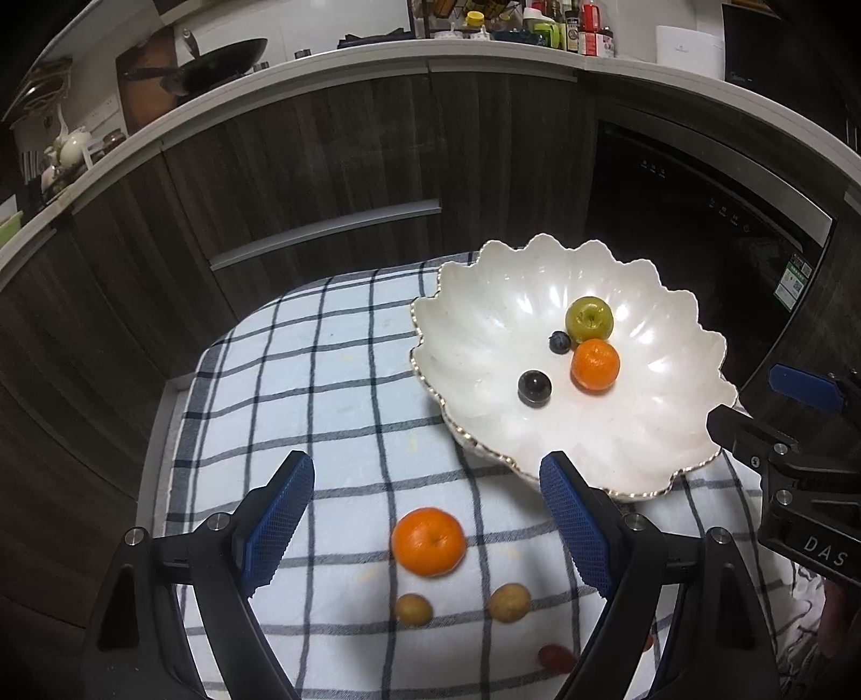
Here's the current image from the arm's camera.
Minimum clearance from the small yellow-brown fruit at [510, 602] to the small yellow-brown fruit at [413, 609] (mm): 35
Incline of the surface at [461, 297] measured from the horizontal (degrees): 50
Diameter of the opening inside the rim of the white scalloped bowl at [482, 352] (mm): 267
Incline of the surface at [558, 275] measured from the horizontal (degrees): 46
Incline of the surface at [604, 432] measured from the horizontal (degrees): 4
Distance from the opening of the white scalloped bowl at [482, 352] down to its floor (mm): 60
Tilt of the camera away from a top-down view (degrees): 43
